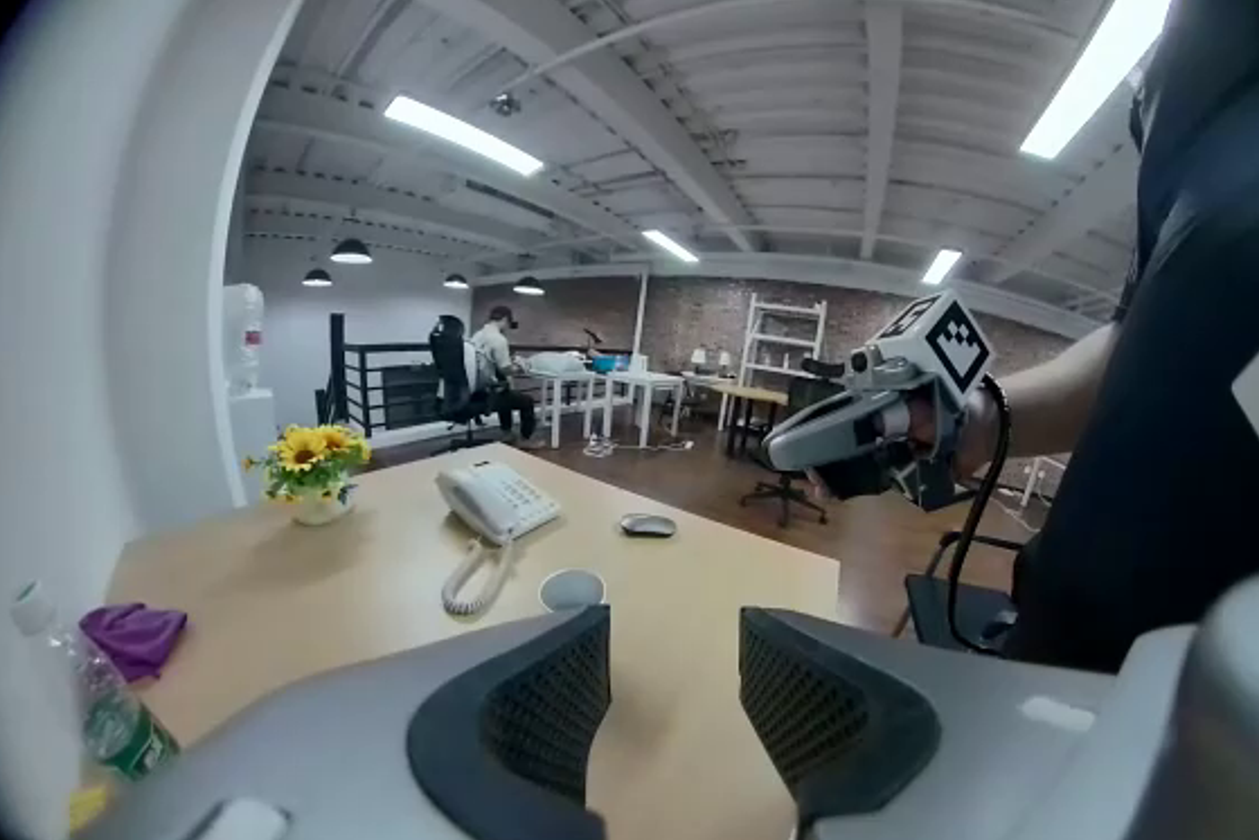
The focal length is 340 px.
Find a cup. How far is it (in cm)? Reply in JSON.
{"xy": [573, 591], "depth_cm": 36.8}
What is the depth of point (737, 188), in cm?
310.5
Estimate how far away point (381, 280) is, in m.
4.226
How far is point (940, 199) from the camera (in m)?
2.199
